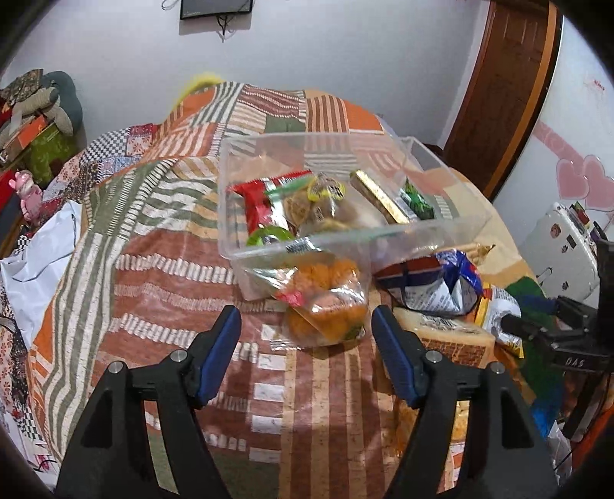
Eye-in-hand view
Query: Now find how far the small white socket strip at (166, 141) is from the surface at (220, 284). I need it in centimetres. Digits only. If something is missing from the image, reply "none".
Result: none
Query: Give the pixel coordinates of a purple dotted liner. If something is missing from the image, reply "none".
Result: none
